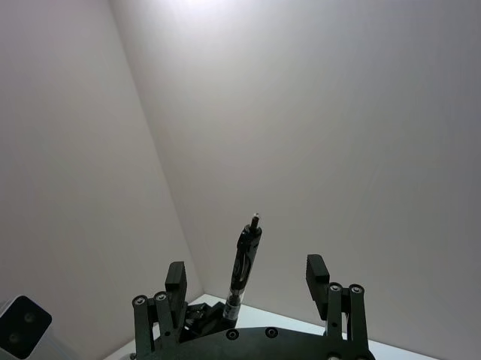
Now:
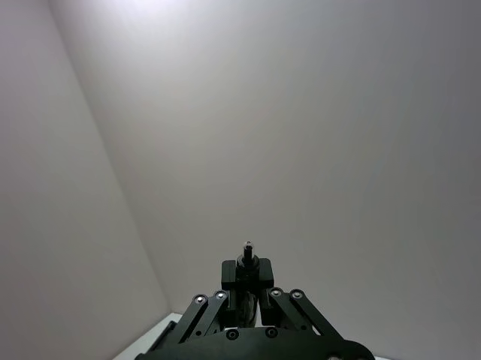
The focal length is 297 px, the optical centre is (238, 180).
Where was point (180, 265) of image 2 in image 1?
[195, 250]
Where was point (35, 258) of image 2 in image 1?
[67, 224]
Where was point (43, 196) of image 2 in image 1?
[79, 169]
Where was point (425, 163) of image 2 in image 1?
[436, 167]
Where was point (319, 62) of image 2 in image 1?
[345, 66]
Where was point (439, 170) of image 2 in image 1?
[449, 175]
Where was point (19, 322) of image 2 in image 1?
[49, 280]
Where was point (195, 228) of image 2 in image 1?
[213, 214]
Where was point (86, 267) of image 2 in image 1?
[109, 239]
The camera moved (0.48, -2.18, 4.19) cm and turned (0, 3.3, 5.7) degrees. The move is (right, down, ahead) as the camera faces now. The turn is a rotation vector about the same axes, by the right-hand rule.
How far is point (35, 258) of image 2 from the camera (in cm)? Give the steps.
Match in image 1: (67, 224)
Lens distortion: small
Without the rotation = (67, 224) rotated by (0, -3.3, -5.7) degrees = (49, 244)
Parallax in x = 49 − 35 = 14 px
Pixels from centre = 49 − 238 = -189 px
Depth = (focal length × move right − pixels from centre × move ahead) ÷ parallax = (297 × 0.48 − (-189) × 4.19) ÷ 14 = (142.56 − (-791.91)) ÷ 14 = 934.47 ÷ 14 = 66.7 cm
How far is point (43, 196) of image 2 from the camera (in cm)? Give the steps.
Match in image 1: (79, 169)
Lens distortion: small
Without the rotation = (79, 169) rotated by (0, -3.3, -5.7) degrees = (56, 186)
Parallax in x = 56 − 43 = 13 px
Pixels from centre = 56 − 238 = -182 px
Depth = (focal length × move right − pixels from centre × move ahead) ÷ parallax = (297 × 0.48 − (-182) × 4.19) ÷ 13 = (142.56 − (-762.58)) ÷ 13 = 905.14 ÷ 13 = 69.6 cm
